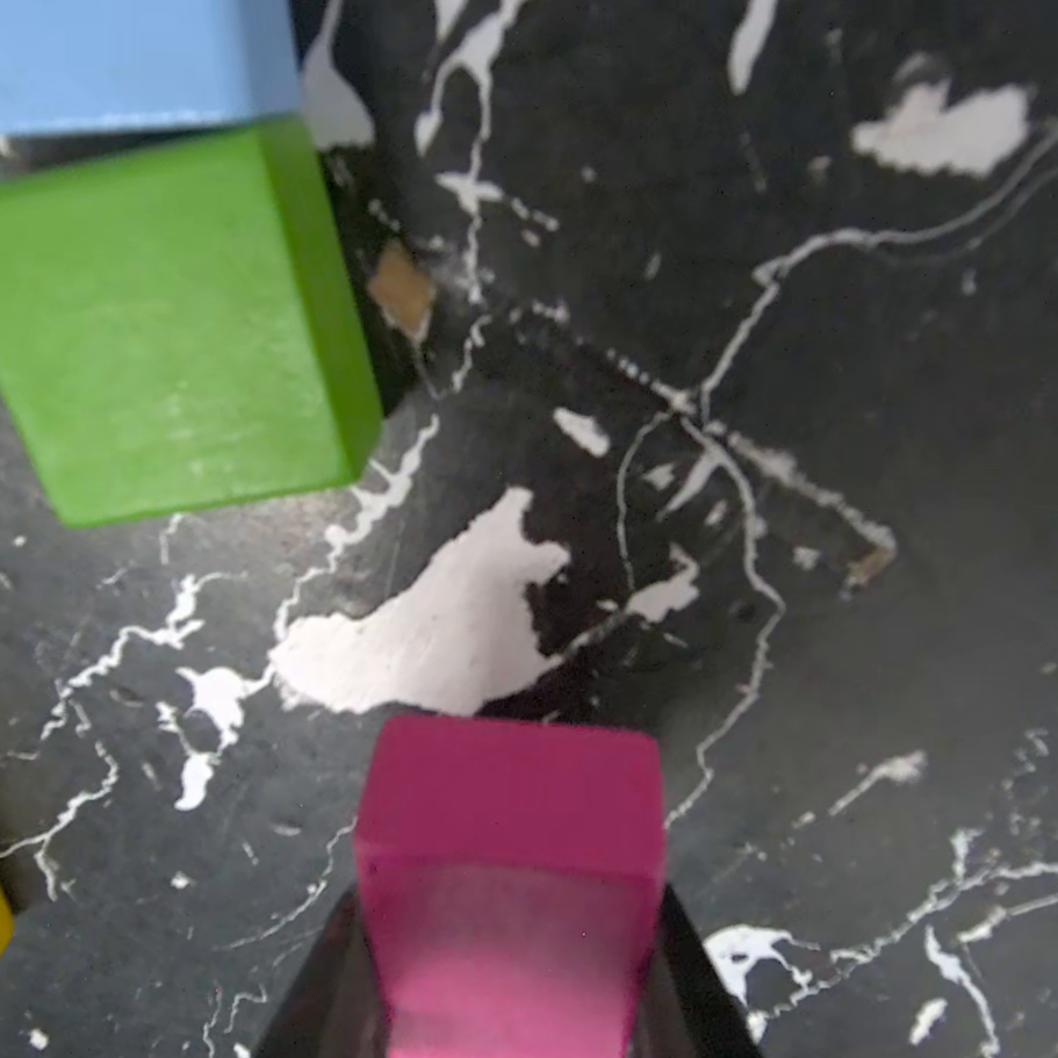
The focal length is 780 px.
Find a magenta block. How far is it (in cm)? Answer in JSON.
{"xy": [513, 818], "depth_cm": 7.3}
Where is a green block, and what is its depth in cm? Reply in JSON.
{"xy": [149, 275], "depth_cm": 6.6}
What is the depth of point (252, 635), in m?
0.099
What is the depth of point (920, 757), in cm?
10.3
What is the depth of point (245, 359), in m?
0.068
